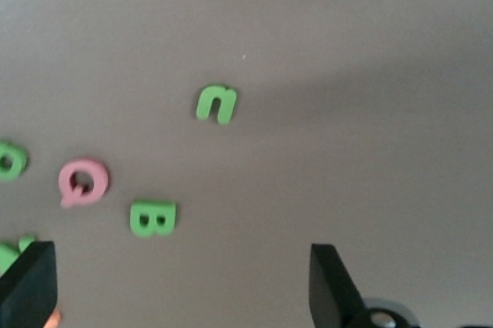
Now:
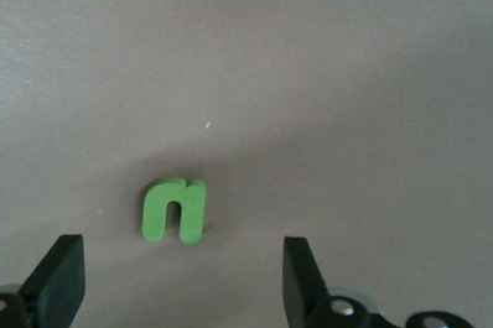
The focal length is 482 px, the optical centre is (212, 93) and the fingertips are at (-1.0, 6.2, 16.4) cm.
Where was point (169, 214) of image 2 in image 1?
[213, 104]
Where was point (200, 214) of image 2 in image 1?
[231, 107]
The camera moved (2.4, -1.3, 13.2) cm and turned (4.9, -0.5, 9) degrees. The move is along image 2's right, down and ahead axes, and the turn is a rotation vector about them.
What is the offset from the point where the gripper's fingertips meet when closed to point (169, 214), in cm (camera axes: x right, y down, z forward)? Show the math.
Same point in image 1: (213, 104)
Lens distortion: small
Corrected for the turn = (213, 104) rotated by (-4.9, 0.5, -9) degrees = (222, 145)
Disparity in y = 145 - 214 = -69 px
Pixels from centre = 145 - 93 = 52 px
Depth = (focal length · move down - pixels from centre · move ahead) / disparity = (482 · (-1.3) - 52 · 13.2) / (-69) = (-626.6 - 686.4) / (-69) = -1313 / (-69) = 19.0 cm
Right of the camera = (x - centre x) · depth / focal length = (169 - 212) · 19.0 / 482 = -1.7 cm
Down from the camera = (y - centre y) · depth / focal length = (214 - 93) · 19.0 / 482 = 4.8 cm
From the fingertips = (right, down, depth) - fingertips = (-1.7, 4.8, 19.0) - (-1.0, 6.2, 16.4) = (-0.7, -1.4, 2.6) cm
Between the fingers? no
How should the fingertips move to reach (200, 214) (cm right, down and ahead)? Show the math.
Same point in image 1: (231, 107)
Lens distortion: small
Corrected for the turn = (231, 107) rotated by (-4.9, 0.5, -9) degrees = (241, 145)
Disparity in y = 145 - 214 = -69 px
Pixels from centre = 145 - 93 = 52 px
Depth = (focal length · move down - pixels from centre · move ahead) / disparity = (482 · (-1.3) - 52 · 13.2) / (-69) = (-626.6 - 686.4) / (-69) = -1313 / (-69) = 19.0 cm
Right of the camera = (x - centre x) · depth / focal length = (200 - 212) · 19.0 / 482 = -0.5 cm
Down from the camera = (y - centre y) · depth / focal length = (214 - 93) · 19.0 / 482 = 4.8 cm
From the fingertips = (right, down, depth) - fingertips = (-0.5, 4.8, 19.0) - (-1.0, 6.2, 16.4) = (0.5, -1.4, 2.6) cm
Between the fingers? no
